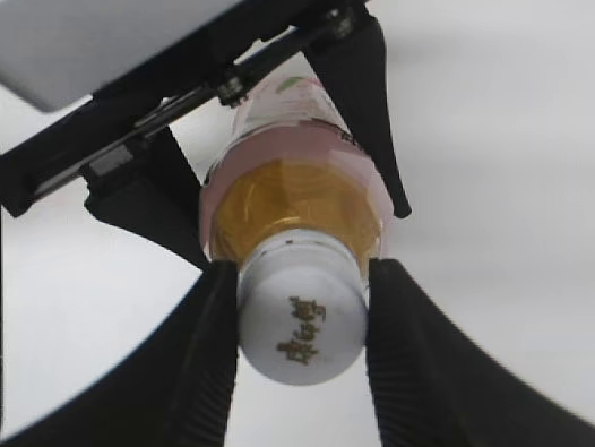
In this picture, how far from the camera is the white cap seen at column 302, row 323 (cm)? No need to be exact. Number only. 11
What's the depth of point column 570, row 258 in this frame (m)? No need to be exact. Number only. 0.34
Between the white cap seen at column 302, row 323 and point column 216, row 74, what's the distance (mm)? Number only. 86
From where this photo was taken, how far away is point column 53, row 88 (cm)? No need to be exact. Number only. 9
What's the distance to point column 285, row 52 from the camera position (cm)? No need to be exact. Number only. 17
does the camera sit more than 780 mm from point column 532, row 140 No
